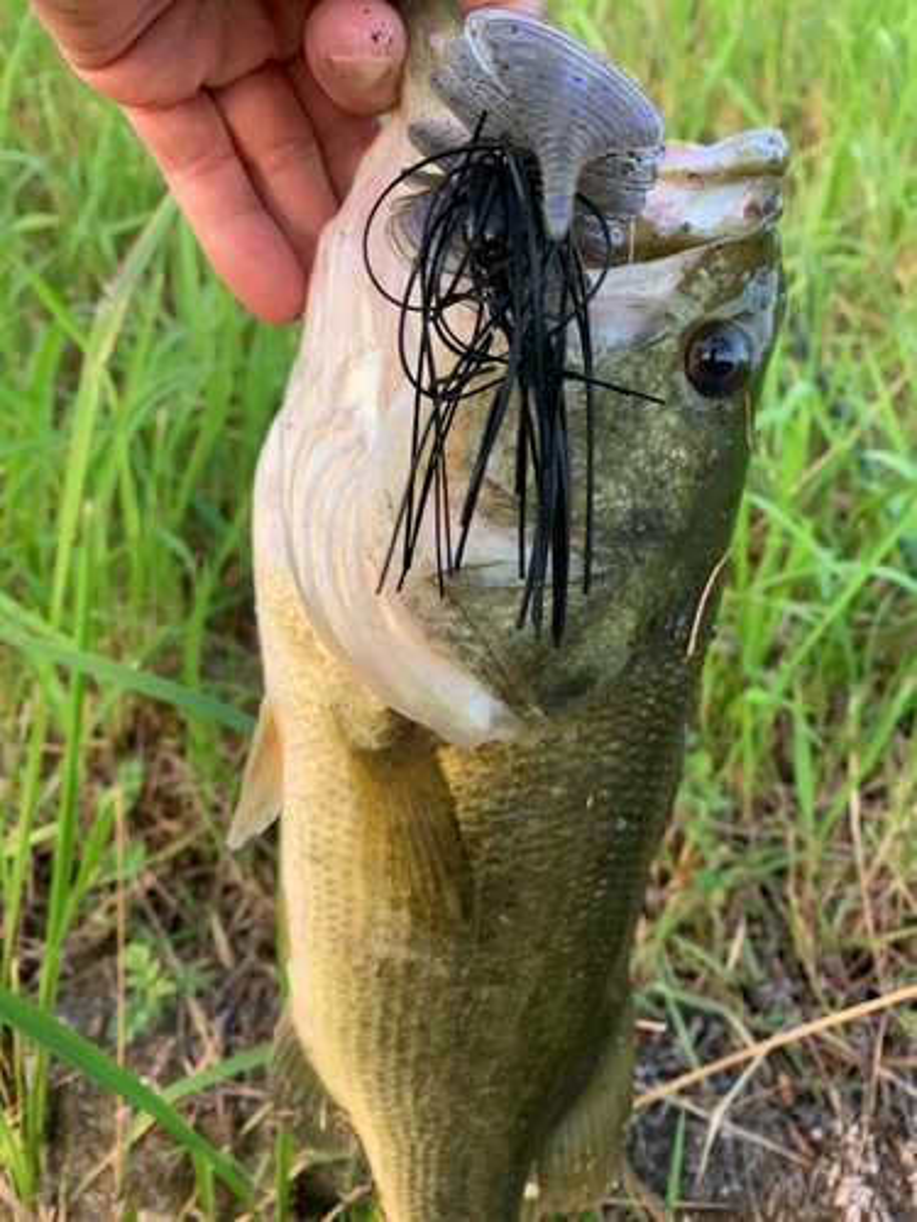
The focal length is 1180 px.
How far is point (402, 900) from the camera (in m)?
0.30
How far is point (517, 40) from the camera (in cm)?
20.9
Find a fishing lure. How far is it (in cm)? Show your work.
Location: (512, 277)
Edge pixels: (517, 624), (536, 18)
Apparent span = √((536 - 517)² + (624 - 18)²) = 606 px
Physical span ≈ 11.5 cm
Distance from the camera = focal length × physical span / apparent span = 1180 × 11.5 / 606 = 22.4 cm
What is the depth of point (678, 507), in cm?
26.7
